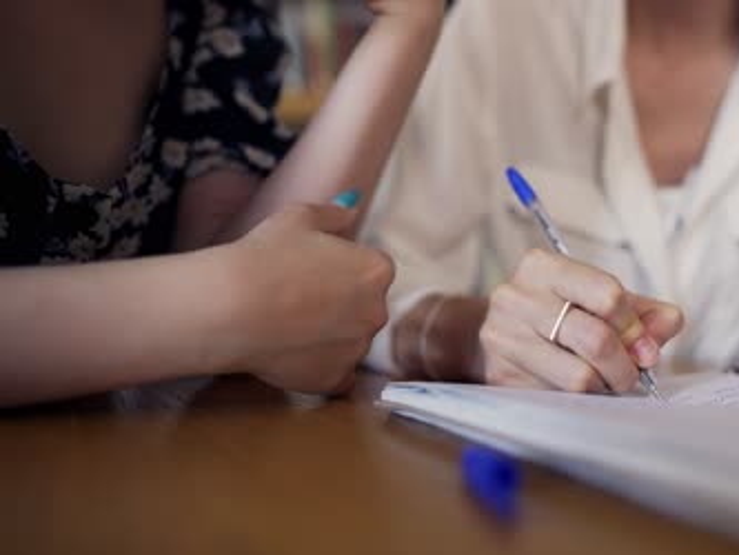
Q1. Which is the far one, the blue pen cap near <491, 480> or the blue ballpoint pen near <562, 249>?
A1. blue ballpoint pen

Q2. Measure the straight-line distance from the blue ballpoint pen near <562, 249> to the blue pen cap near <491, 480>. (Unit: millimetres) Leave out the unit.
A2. 225

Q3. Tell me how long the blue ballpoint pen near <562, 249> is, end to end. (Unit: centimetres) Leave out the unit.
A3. 14.5

